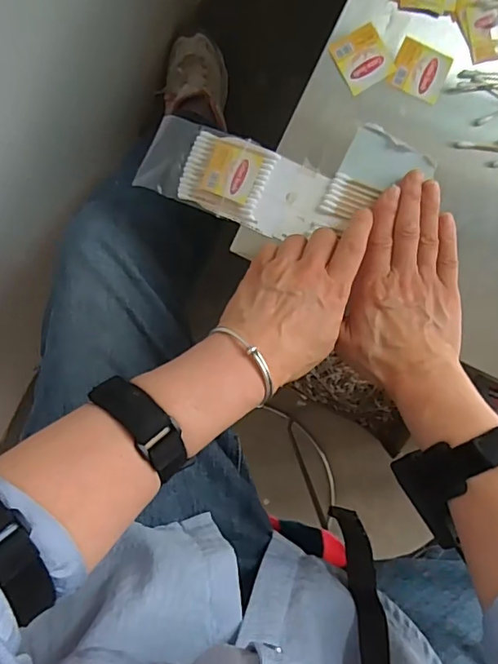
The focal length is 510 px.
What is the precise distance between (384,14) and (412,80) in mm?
56

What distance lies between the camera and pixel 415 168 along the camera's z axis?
409 mm

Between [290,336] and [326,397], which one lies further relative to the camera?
[326,397]

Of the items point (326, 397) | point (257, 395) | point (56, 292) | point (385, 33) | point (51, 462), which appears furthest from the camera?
point (326, 397)

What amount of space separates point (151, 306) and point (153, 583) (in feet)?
0.741

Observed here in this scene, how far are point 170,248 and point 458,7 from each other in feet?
1.050

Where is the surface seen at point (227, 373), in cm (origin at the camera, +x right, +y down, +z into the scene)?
(-1.4, 2.6, 33.0)

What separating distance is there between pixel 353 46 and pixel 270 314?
22.8 centimetres

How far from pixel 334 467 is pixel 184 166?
62.8 centimetres

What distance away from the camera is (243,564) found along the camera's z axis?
395 mm

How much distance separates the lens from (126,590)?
0.331m

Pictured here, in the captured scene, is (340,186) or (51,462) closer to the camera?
(51,462)

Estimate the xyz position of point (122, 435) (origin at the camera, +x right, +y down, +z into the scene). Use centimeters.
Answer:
(-7.1, 5.8, 29.0)

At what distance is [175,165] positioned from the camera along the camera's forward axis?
441 millimetres

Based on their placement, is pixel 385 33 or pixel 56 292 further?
pixel 56 292

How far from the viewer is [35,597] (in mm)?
267

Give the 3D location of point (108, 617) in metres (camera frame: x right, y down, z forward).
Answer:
(-0.087, 0.176, 0.317)

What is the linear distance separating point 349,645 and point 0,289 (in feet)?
2.068

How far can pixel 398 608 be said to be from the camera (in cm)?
38.9

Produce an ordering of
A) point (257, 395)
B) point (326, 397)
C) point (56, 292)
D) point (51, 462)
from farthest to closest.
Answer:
point (326, 397)
point (56, 292)
point (257, 395)
point (51, 462)

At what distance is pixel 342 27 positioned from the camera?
0.406 meters

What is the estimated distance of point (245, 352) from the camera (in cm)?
33.9

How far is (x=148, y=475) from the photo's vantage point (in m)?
0.297
